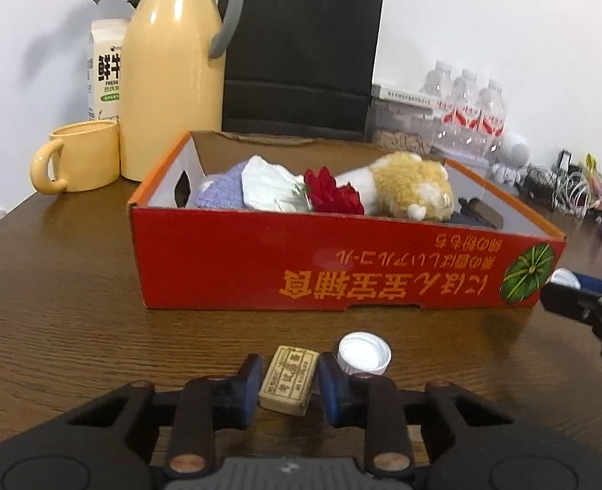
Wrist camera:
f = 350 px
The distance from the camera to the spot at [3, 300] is 7.4 inches.
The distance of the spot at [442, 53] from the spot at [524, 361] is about 24.5 inches.
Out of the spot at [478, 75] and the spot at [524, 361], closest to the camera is the spot at [524, 361].
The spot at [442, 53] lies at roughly 23.2 inches from the camera.
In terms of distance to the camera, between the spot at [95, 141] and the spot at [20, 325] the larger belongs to the spot at [95, 141].
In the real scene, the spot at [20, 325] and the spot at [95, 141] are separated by 10.5 inches, point to point.
